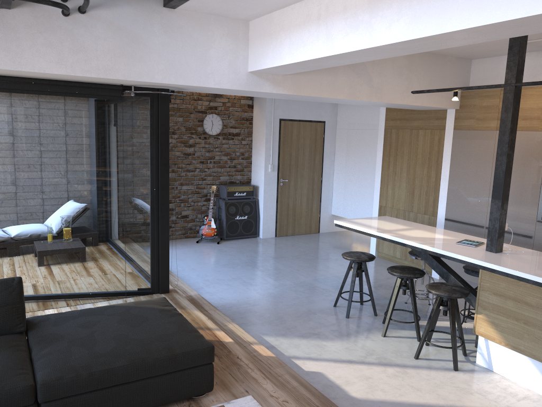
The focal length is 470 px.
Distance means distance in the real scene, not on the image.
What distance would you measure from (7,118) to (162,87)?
142 centimetres

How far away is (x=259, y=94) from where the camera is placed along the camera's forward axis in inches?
189

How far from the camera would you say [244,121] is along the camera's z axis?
8407mm

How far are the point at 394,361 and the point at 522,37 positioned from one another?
286cm

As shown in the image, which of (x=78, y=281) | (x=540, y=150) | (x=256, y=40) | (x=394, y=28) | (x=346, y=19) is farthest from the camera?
(x=540, y=150)

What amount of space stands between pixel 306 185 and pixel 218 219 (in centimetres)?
176

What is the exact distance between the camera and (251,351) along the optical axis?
12.6 ft

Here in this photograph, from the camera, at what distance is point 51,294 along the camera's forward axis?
4590 mm

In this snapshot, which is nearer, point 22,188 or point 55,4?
point 55,4

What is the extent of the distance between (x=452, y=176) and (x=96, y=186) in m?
4.33

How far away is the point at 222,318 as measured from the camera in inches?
177

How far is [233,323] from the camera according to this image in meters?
4.40

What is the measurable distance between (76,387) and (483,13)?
2.84 m

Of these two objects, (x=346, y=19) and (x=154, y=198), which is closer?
(x=346, y=19)

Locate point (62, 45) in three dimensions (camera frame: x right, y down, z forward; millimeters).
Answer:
(-1580, -1246, 3551)

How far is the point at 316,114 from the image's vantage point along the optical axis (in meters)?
8.62

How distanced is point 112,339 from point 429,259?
315cm

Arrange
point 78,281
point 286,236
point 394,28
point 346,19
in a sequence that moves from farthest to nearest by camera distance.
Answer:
point 286,236 > point 78,281 > point 346,19 > point 394,28

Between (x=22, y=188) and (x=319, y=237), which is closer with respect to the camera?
(x=22, y=188)

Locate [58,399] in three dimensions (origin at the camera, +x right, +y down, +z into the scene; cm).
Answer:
(-114, 101, 251)

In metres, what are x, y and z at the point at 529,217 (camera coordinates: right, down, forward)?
(2.88, 0.08, 5.24)

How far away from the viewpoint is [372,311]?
510 cm

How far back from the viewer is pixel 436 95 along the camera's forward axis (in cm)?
569
